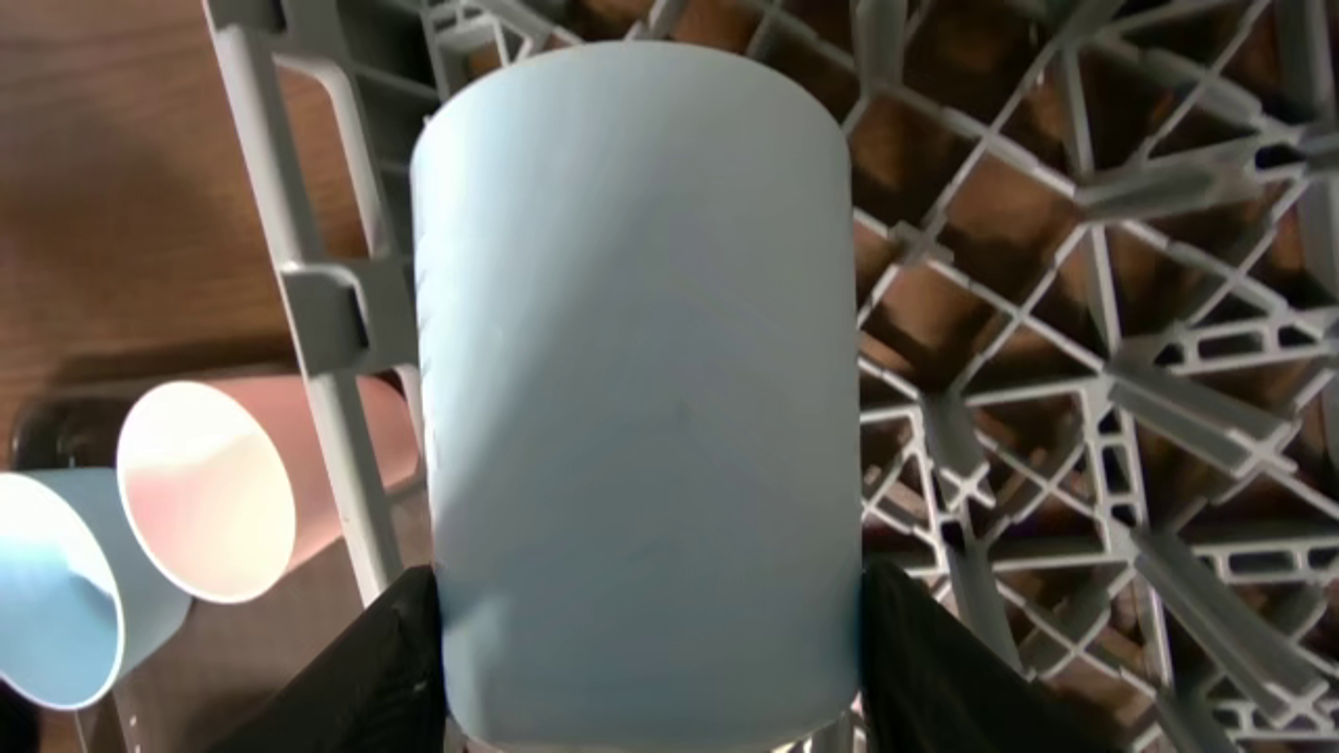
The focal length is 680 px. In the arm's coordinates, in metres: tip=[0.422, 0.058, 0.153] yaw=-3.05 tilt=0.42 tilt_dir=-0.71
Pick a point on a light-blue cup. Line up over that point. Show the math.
Light-blue cup: at (639, 396)
Spot straight below the gripper: (661, 622)
Gap right in the picture: about 0.001 m
Gap up in the picture: about 0.035 m
Picture right, in the arm's axes = (cos(yaw), sin(yaw)) = (cos(-3.05), sin(-3.05)) = (-0.996, -0.091)
Picture up, in the arm's axes = (-sin(yaw), cos(yaw)) = (0.091, -0.996)
Move = gap right * picture right + gap up * picture up = 0.001 * (-0.996, -0.091) + 0.035 * (0.091, -0.996) = (0.002, -0.035) m
Target = tip + move = (0.422, 0.058) + (0.002, -0.035) = (0.424, 0.023) m
Distance to move = sqrt(0.002^2 + (-0.035)^2) = 0.035 m
Already lined up (within 0.02 m)? 0.035 >= 0.02, so no
